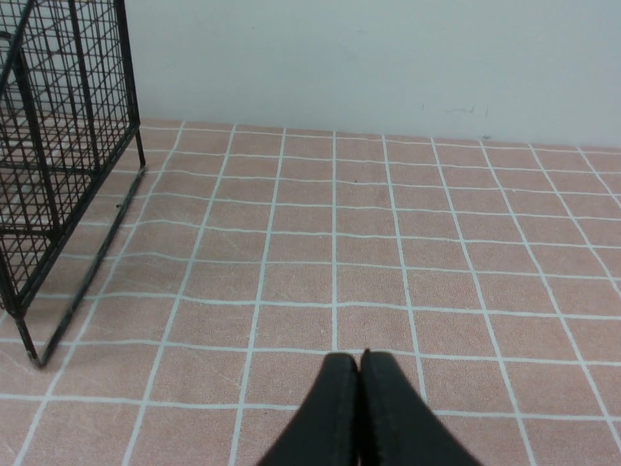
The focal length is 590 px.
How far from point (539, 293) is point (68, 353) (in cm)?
29.5

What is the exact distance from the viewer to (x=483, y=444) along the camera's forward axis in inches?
11.36

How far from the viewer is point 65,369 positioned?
322 millimetres

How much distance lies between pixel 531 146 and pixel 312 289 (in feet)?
1.047

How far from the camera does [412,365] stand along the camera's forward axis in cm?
33.1

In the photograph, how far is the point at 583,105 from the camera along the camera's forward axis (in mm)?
566

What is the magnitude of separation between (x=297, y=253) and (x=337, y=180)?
4.44 inches

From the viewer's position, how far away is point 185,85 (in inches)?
22.72

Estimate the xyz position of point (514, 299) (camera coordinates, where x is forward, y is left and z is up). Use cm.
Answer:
(38.3, -13.6, -4.5)

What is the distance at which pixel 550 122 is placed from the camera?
578mm

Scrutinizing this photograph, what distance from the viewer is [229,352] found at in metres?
0.336

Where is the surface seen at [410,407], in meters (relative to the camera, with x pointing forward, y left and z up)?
(0.090, -0.015, -0.027)

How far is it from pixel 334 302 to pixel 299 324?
0.031m

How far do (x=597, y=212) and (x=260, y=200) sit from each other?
0.917 ft

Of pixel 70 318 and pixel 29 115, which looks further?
pixel 70 318

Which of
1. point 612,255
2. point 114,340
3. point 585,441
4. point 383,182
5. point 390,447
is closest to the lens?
point 390,447

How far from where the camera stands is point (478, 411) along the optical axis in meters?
0.305

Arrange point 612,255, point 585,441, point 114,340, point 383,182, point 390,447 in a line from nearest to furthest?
1. point 390,447
2. point 585,441
3. point 114,340
4. point 612,255
5. point 383,182

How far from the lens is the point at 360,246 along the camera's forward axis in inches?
16.77

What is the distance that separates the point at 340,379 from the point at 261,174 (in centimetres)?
41.9

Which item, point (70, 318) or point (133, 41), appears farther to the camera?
point (133, 41)

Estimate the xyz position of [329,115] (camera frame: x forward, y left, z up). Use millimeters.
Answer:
(587, -19, 117)
